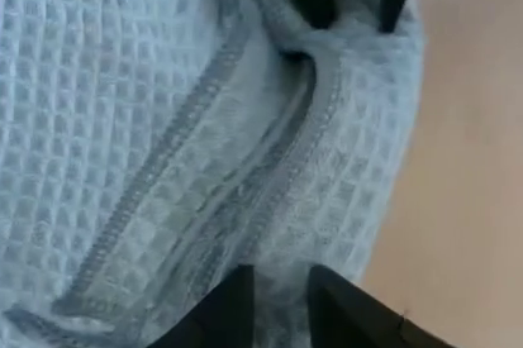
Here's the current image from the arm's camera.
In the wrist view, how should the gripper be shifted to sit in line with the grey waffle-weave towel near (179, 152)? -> left by 3.0 centimeters; up by 3.1 centimeters
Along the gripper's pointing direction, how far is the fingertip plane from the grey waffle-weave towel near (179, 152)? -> 2.6 centimeters
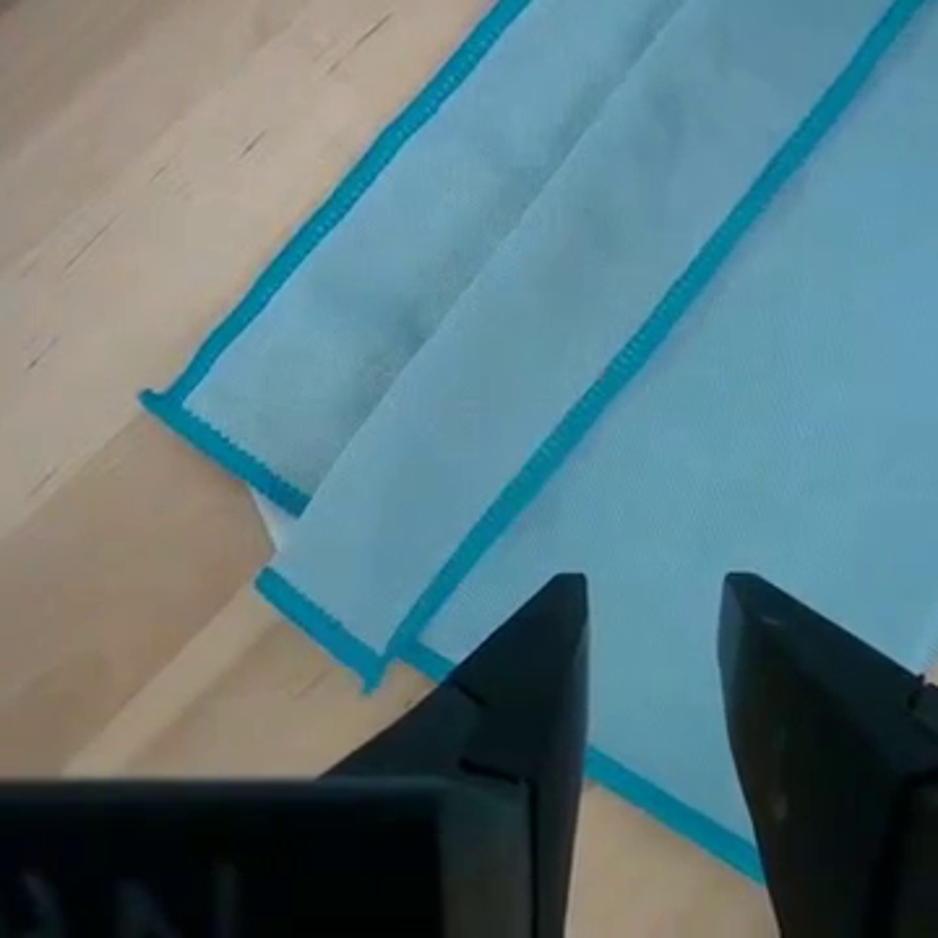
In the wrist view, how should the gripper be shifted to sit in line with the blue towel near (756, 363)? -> right by 3.8 centimeters; up by 0.8 centimeters
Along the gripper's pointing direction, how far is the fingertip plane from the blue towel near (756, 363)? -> 12.1 centimeters
